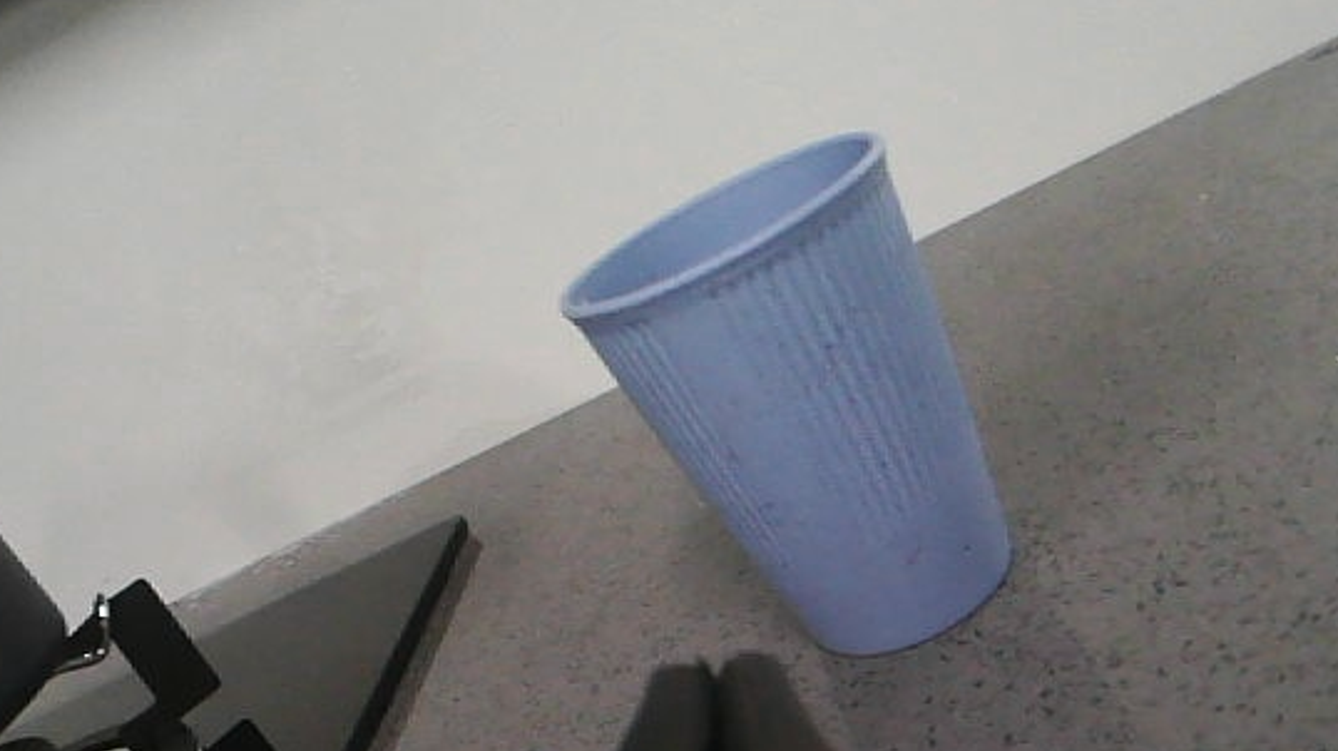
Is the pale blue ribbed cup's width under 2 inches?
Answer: No
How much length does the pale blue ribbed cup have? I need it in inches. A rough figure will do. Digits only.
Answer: 5
